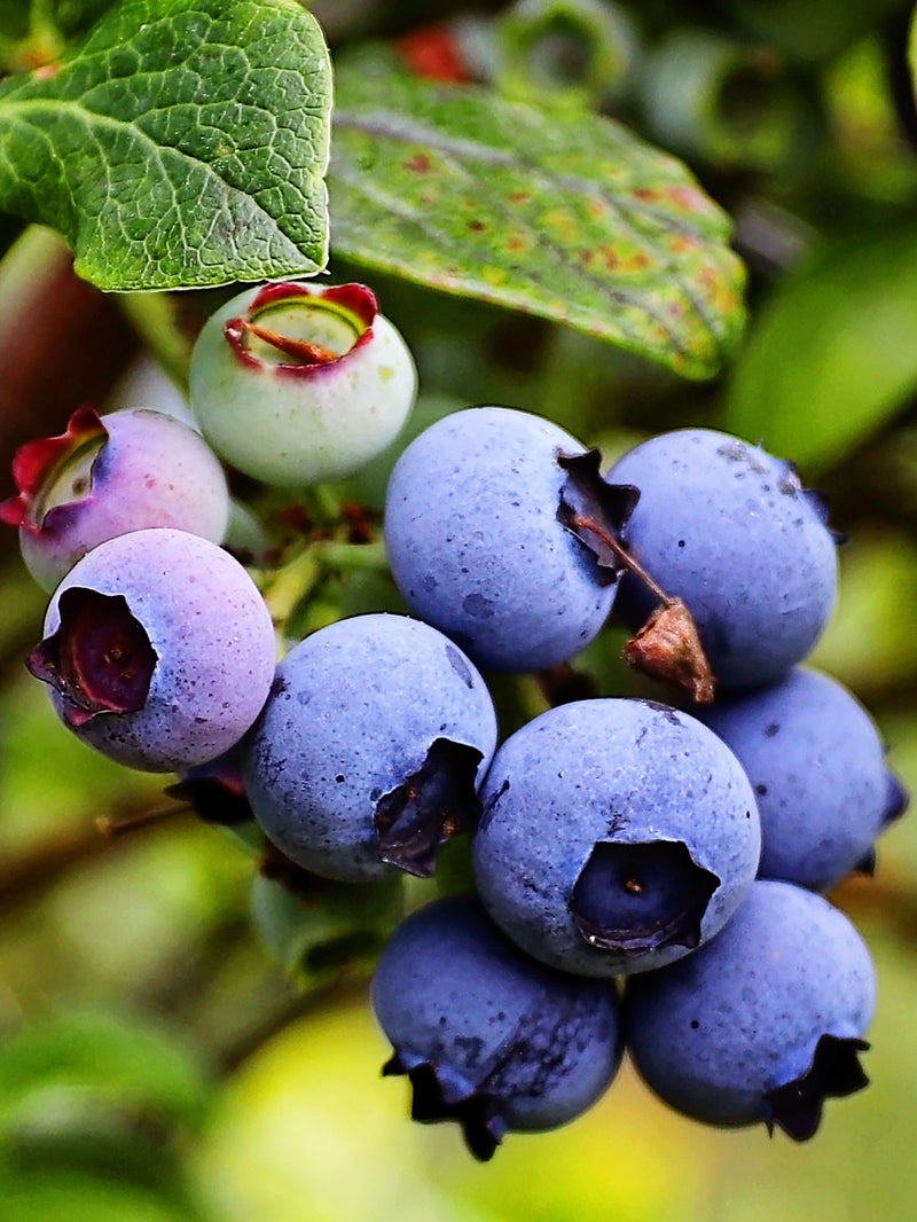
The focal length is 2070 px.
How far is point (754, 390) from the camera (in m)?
0.152
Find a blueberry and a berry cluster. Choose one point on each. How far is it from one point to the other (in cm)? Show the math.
Blueberry: at (616, 836), depth ≈ 10.0 cm
Berry cluster: at (416, 754), depth ≈ 10.0 cm
Gap across the image ≈ 1.0 cm
Depth gap = 10.0 - 10.0 = 0.0 cm
Total distance = √(gap across the image² + depth gap²) = √(1.0² + 0.0²) = 1.0 cm
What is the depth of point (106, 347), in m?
0.160
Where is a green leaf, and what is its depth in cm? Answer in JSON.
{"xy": [531, 214], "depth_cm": 13.1}
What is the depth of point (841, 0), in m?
0.161
